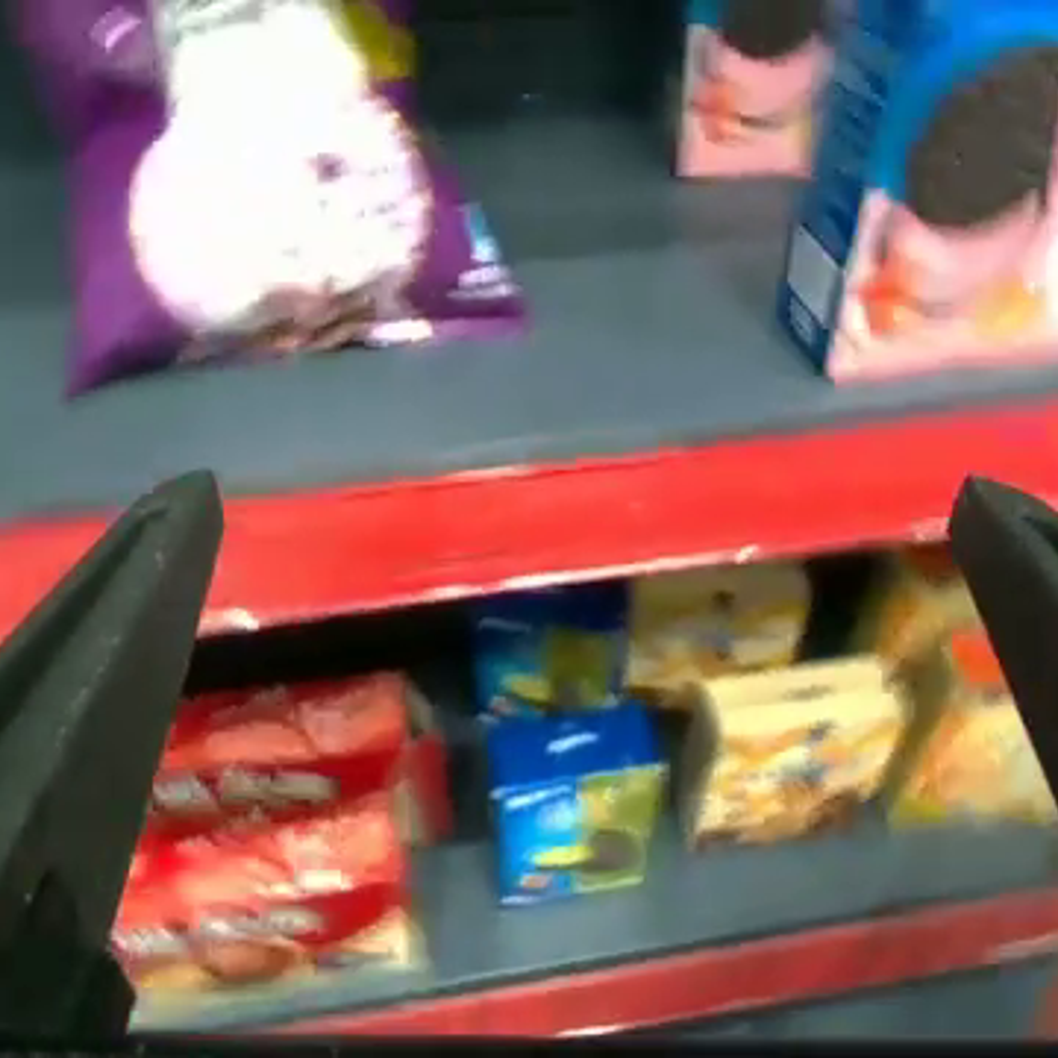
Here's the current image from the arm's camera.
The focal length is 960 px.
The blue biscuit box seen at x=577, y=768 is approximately 10.4 cm in width.
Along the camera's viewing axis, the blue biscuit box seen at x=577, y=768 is 56.5 cm out.
